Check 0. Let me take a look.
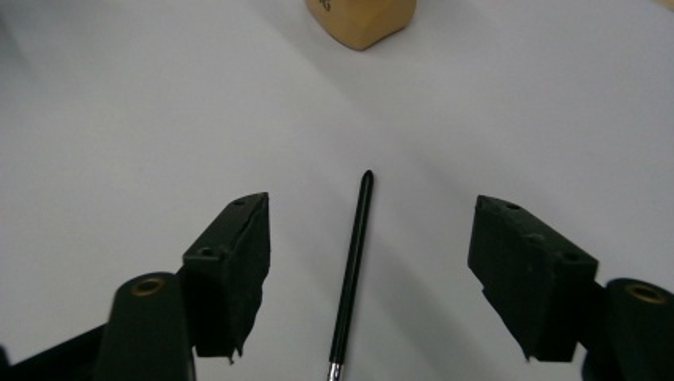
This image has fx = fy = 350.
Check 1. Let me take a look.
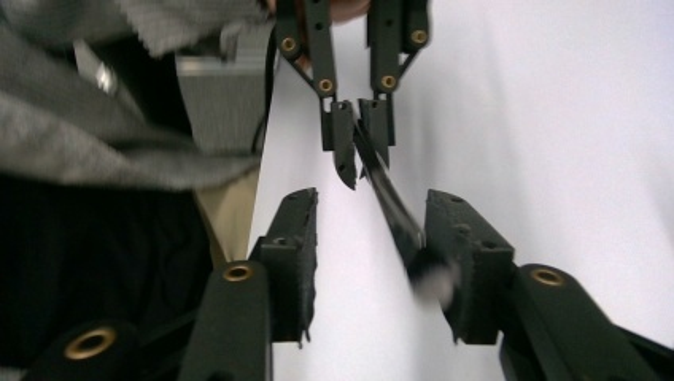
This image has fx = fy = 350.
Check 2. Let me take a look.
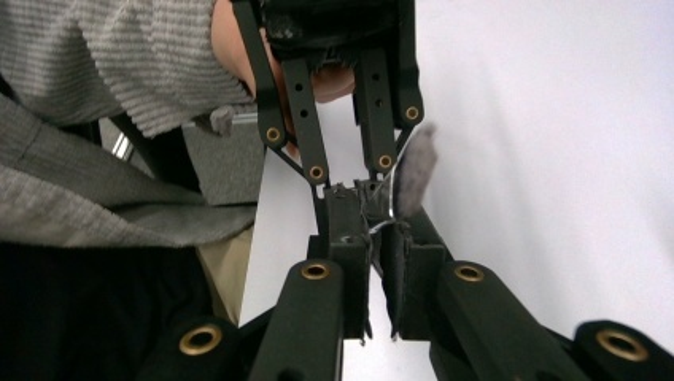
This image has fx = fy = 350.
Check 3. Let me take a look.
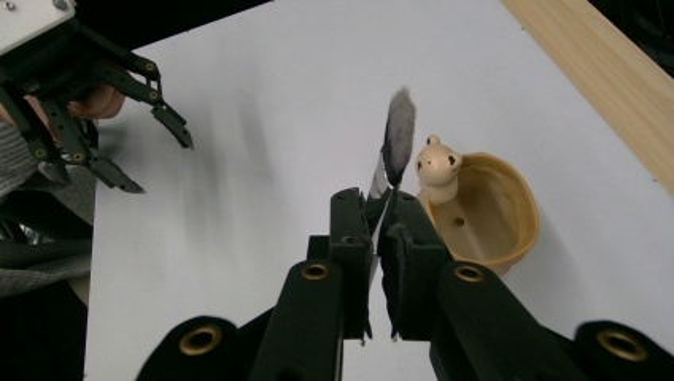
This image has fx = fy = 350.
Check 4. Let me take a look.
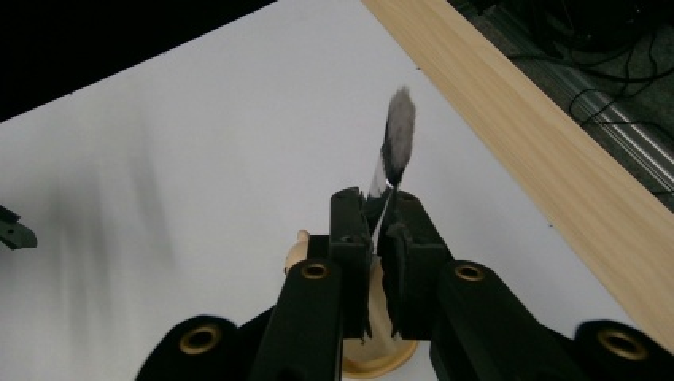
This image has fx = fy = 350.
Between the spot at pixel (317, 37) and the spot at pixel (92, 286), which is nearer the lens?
The spot at pixel (92, 286)

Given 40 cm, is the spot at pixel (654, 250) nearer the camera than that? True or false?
True

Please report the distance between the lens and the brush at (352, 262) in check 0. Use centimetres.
Approximately 18 cm

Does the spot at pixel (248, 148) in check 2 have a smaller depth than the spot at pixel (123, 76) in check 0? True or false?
False

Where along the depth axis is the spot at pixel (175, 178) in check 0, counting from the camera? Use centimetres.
Approximately 21 cm

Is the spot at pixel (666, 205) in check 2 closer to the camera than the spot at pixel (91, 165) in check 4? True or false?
True

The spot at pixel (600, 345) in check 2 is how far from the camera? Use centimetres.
Approximately 6 cm

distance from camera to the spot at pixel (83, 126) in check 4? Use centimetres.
Approximately 40 cm

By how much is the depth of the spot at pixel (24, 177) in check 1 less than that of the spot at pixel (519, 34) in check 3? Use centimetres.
10 cm

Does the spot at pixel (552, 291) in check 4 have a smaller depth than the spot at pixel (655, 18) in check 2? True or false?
True

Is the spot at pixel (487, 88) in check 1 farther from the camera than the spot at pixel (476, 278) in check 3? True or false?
True

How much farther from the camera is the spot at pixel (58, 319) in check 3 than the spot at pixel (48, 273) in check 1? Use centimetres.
14 cm

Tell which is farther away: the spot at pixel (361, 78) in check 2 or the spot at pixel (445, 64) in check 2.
The spot at pixel (445, 64) in check 2

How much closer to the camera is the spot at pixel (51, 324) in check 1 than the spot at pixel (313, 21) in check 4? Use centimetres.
17 cm

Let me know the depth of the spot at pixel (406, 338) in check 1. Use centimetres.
Approximately 21 cm

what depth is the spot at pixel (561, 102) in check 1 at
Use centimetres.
Approximately 29 cm

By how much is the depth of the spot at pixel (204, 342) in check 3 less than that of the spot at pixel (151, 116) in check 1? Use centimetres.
42 cm

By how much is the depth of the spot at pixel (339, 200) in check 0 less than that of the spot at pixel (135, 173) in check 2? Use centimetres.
17 cm

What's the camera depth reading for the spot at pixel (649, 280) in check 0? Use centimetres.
Approximately 17 cm

